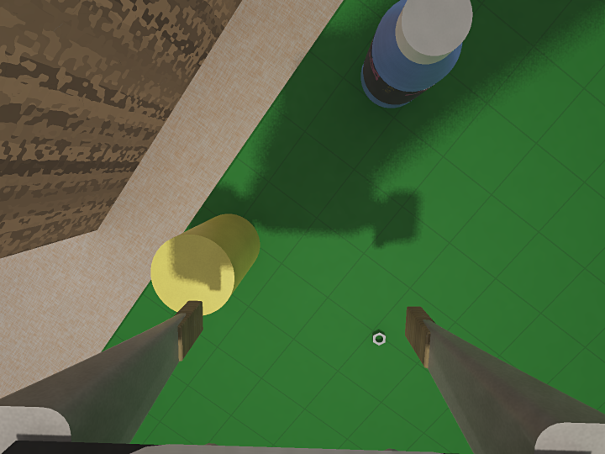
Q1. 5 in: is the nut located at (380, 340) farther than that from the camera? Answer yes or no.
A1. Yes.

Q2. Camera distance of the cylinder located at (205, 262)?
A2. Depth: 7.6 in.

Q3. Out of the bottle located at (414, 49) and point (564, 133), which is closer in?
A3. That would be the bottle located at (414, 49).

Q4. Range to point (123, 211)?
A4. I'd estimate 37.2 in.

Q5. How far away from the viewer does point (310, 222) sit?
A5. I'd estimate 10.5 in.

